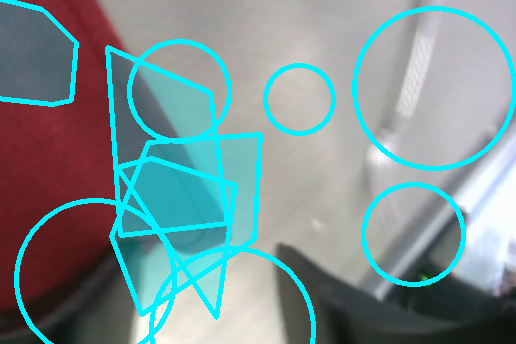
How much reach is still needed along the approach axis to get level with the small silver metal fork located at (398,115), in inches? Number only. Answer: 5
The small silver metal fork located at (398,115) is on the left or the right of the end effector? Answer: right
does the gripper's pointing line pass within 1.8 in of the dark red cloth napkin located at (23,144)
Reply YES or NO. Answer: NO
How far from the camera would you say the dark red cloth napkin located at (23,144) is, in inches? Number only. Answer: 4
